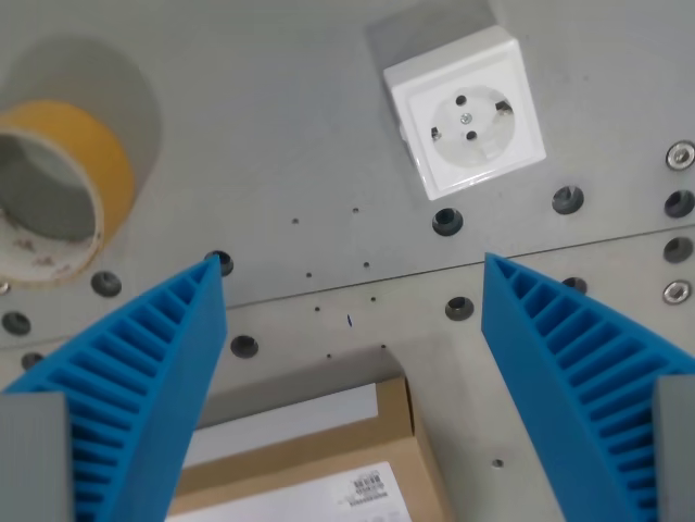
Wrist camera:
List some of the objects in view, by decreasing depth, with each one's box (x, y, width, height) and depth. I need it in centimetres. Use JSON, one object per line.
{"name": "cardboard box", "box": [167, 377, 287, 145], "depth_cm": 38.8}
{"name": "yellow tape roll", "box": [0, 101, 135, 185], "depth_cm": 37.6}
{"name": "white power socket", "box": [384, 26, 161, 174], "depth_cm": 33.0}

